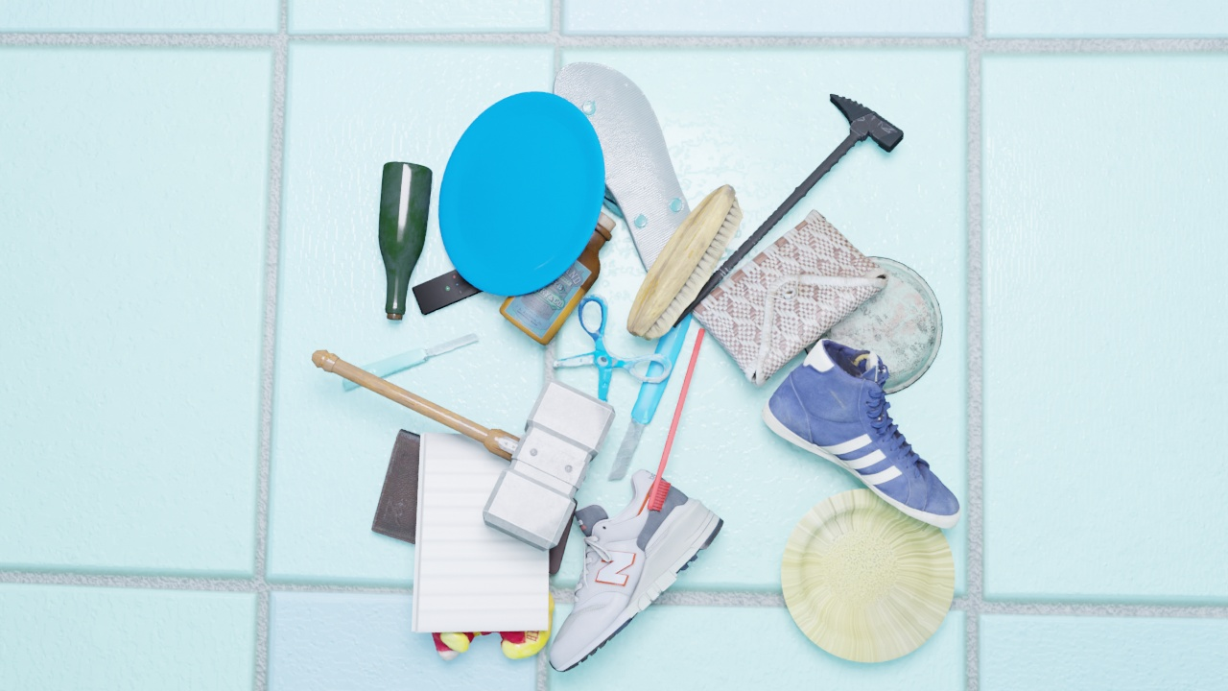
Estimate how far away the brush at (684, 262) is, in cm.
95.2
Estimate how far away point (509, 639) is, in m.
0.94
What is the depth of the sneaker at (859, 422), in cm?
92.3
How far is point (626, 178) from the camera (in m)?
0.96
